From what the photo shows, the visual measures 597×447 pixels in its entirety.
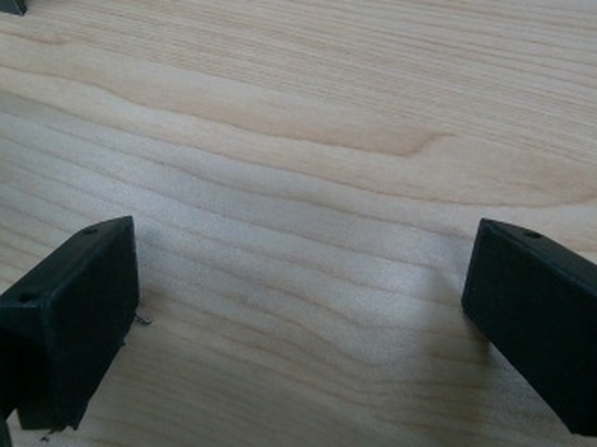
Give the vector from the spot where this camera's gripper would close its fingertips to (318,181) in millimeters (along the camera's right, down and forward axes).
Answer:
(7, -19, 10)

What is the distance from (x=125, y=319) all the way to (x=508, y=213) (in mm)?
107

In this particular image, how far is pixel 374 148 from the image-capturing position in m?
0.128

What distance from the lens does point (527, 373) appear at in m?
0.077

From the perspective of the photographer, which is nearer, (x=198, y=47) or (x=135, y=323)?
(x=135, y=323)

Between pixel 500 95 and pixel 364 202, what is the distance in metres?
0.063

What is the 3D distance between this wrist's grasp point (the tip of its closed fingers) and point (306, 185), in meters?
0.020

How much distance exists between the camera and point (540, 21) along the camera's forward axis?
0.515ft

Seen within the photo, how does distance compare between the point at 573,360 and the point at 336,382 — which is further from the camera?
the point at 336,382

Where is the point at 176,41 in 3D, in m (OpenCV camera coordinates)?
(-0.044, -0.066, 0.142)

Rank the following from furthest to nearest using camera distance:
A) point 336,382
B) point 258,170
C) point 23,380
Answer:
point 258,170, point 336,382, point 23,380

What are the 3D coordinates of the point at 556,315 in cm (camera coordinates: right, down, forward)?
(4.2, 1.5, 7.1)

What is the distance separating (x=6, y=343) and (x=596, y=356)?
0.288 ft

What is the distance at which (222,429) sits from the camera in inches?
3.62

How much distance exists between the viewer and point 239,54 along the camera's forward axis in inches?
5.56

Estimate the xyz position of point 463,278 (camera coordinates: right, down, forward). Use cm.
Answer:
(4.4, 1.5, 11.2)

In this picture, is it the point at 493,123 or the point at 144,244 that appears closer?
the point at 144,244

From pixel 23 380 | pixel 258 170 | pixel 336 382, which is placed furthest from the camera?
pixel 258 170

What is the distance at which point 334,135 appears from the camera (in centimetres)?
13.0

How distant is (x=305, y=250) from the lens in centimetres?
11.2

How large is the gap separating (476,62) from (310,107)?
6.2 centimetres

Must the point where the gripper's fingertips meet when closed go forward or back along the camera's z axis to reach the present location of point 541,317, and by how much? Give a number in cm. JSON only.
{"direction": "back", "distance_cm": 3.9}

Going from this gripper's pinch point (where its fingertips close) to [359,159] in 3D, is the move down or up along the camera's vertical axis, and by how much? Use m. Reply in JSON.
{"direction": "up", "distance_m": 0.026}

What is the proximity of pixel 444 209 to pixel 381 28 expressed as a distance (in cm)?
7.5

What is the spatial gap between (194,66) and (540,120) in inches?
4.54

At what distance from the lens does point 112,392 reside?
3.66 inches

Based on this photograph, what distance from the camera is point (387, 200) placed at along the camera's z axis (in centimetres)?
12.1
